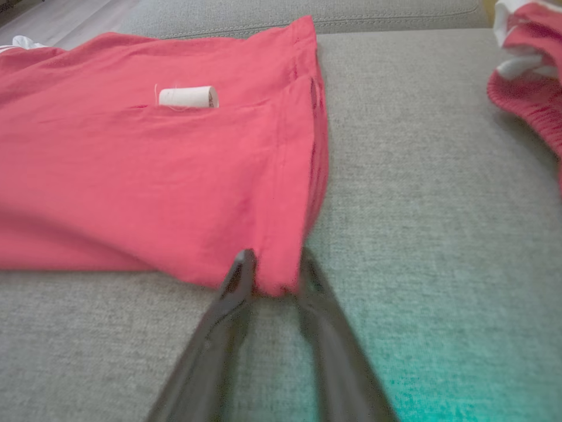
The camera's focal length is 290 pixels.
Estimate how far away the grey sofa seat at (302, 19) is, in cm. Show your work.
True size ≈ 49.5 cm
Edges: (126, 19), (486, 19)
Apparent size = 486 - 126 = 360 px
Depth = focal length · true size / apparent size = 290 · 49.5 / 360 = 39.9 cm
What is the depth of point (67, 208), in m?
0.113
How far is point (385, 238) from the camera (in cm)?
10.2
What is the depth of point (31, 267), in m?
0.107
